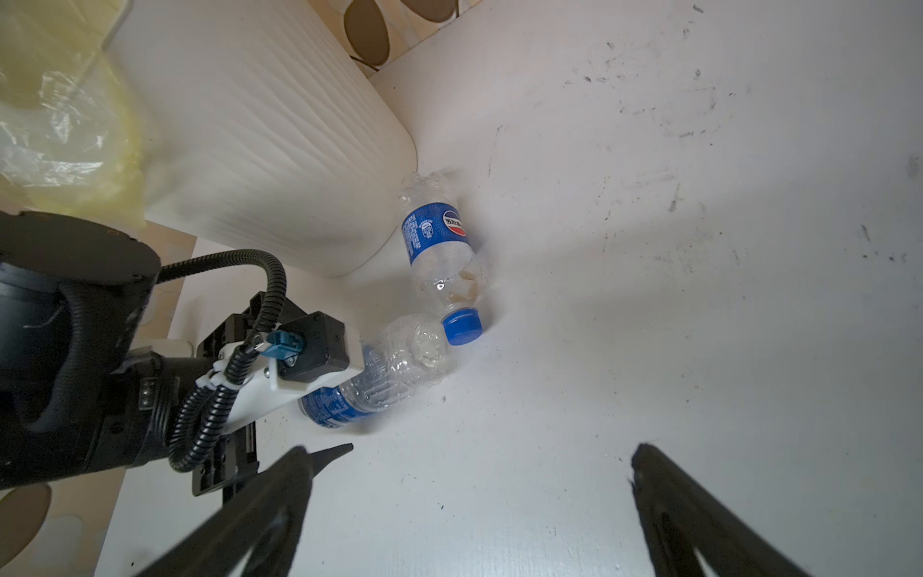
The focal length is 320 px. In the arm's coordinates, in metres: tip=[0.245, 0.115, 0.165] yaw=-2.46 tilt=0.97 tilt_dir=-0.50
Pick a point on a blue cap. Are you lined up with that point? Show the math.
Blue cap: at (463, 323)
Where the gripper would land if lowered straight down: (583, 449)
Gap right in the picture ≈ -0.075 m
Gap up in the picture ≈ 0.084 m
Picture right, in the arm's axes = (cos(yaw), sin(yaw)) = (cos(-2.46), sin(-2.46)) = (-0.777, -0.630)
Picture up, in the arm's axes = (-sin(yaw), cos(yaw)) = (0.630, -0.777)
Move = gap right × picture right + gap up × picture up = -0.075 × (-0.777, -0.630) + 0.084 × (0.630, -0.777) = (0.111, -0.018) m
Target = tip + move = (0.245, 0.115) + (0.111, -0.018) = (0.356, 0.097) m
Distance to move = √(0.111² + (-0.018)²) = 0.112 m
Lined up (within 0.02 m)? 0.112 ≥ 0.02, so no
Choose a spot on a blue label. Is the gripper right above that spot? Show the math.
Blue label: at (434, 225)
Where the gripper would land if lowered straight down: (583, 449)
Gap right in the picture ≈ -0.090 m
Gap up in the picture ≈ 0.159 m
Picture right, in the arm's axes = (cos(yaw), sin(yaw)) = (cos(-2.46), sin(-2.46)) = (-0.777, -0.630)
Picture up, in the arm's axes = (-sin(yaw), cos(yaw)) = (0.630, -0.777)
Move = gap right × picture right + gap up × picture up = -0.090 × (-0.777, -0.630) + 0.159 × (0.630, -0.777) = (0.170, -0.067) m
Target = tip + move = (0.245, 0.115) + (0.170, -0.067) = (0.415, 0.048) m
Distance to move = √(0.170² + (-0.067)²) = 0.183 m
Lined up (within 0.02 m)? 0.183 ≥ 0.02, so no
